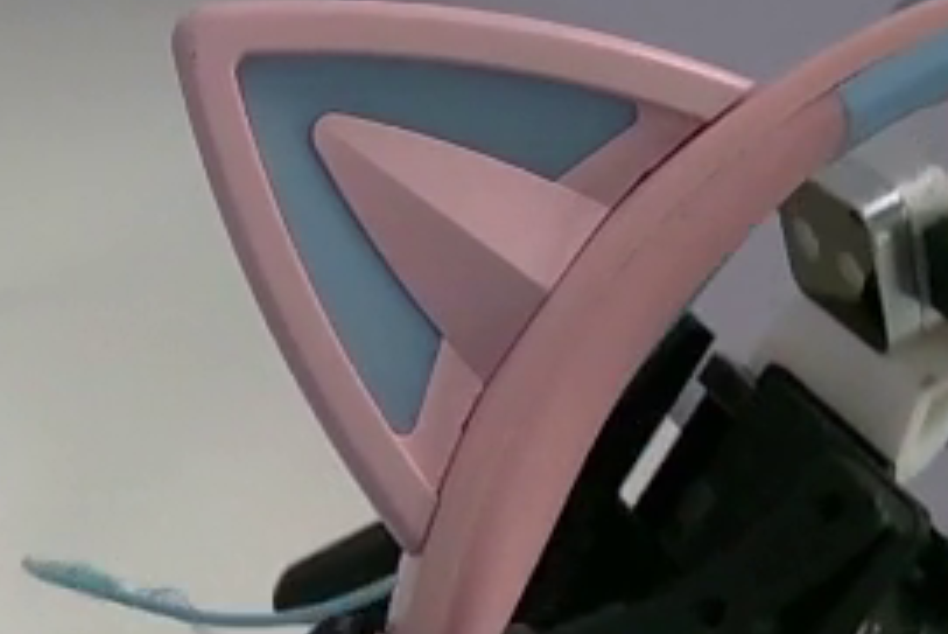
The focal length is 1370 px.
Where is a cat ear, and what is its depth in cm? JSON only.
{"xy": [418, 162], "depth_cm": 12.4}
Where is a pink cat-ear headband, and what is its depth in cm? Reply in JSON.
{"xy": [480, 204], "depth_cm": 12.4}
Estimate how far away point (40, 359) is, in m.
0.603
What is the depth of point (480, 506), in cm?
12.5
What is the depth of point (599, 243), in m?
0.124
